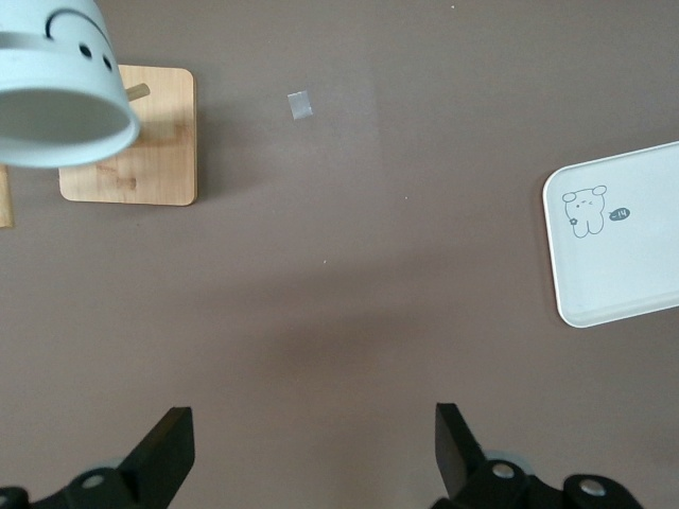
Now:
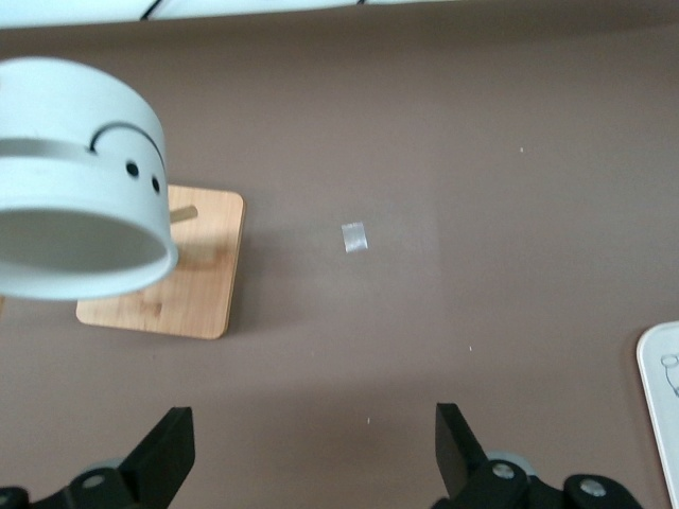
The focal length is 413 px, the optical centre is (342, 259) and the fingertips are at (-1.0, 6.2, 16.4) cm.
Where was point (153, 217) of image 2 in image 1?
[111, 90]
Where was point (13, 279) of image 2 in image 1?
[5, 151]
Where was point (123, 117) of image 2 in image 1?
[66, 3]
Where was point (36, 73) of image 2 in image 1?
out of view
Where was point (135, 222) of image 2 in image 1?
[98, 95]
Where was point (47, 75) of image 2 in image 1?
out of view
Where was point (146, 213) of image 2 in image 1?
[105, 87]
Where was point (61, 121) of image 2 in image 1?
[16, 12]
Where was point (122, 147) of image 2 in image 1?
[72, 32]
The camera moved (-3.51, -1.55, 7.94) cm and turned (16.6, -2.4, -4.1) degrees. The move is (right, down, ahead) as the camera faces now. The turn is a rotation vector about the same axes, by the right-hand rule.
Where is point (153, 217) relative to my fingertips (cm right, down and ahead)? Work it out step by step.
Match in image 1: (111, 90)
Lens distortion: small, but the point shifts too little to triangulate reliably
Estimated depth ≈ 18.8 cm
Right of the camera = (x - centre x) * depth / focal length = (153 - 342) * 18.8 / 413 = -8.6 cm
Down from the camera = (y - centre y) * depth / focal length = (217 - 259) * 18.8 / 413 = -1.9 cm
From the fingertips = (right, down, depth) - fingertips = (-8.6, -1.9, 18.8) - (-1.0, 6.2, 16.4) = (-7.6, -8.1, 2.4) cm
Between the fingers? no
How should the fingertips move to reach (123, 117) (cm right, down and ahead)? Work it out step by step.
Match in image 1: (66, 3)
Lens distortion: small, but the point shifts too little to triangulate reliably
Estimated depth ≈ 19.5 cm
Right of the camera ≈ -10.5 cm
Down from the camera ≈ -6.8 cm
From the fingertips = (right, down, depth) - fingertips = (-10.5, -6.8, 19.5) - (-1.0, 6.2, 16.4) = (-9.5, -13.0, 3.1) cm
Between the fingers? no
